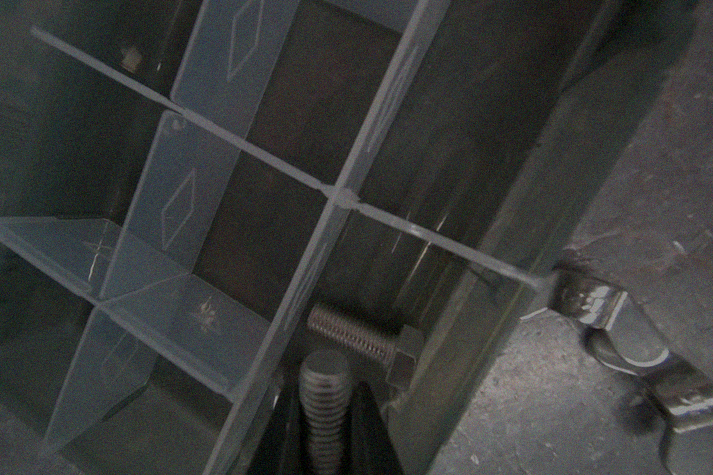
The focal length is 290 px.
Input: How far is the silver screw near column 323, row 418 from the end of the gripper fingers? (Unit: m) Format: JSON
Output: {"estimate_m": 0.013}
